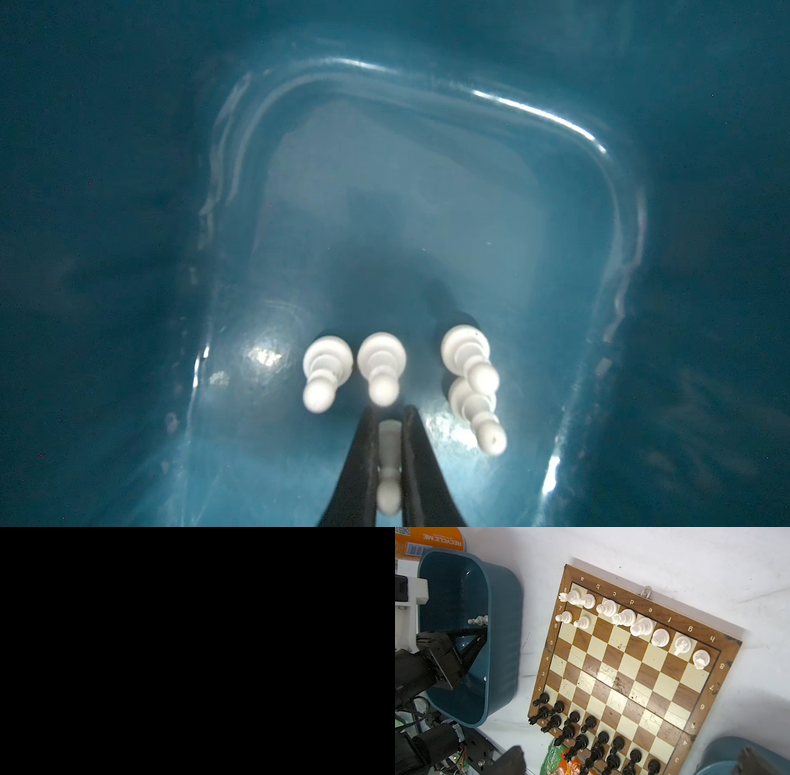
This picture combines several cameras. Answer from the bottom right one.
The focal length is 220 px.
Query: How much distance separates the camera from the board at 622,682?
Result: Its depth is about 0.290 m.
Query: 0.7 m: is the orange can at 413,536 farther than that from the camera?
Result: no
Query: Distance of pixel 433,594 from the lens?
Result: It's about 0.407 m away.
